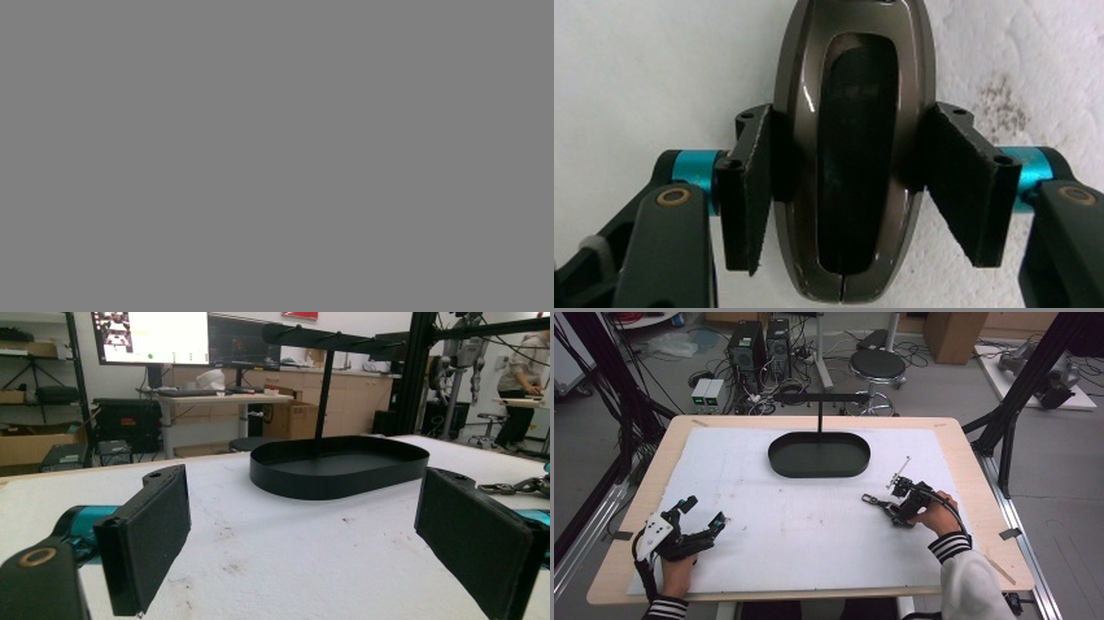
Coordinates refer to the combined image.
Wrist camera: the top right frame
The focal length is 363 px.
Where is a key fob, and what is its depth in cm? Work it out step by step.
Position in the image: (846, 144)
Edges: (775, 136), (913, 144)
Size in the image = √((913 - 775)² + (144 - 136)²) = 138 px
Actual size ≈ 3.2 cm
Distance = focal length × actual size / size in the image = 363 × 3.2 / 138 = 8.4 cm
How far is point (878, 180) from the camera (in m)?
0.082
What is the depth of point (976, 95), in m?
0.106
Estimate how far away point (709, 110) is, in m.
0.107
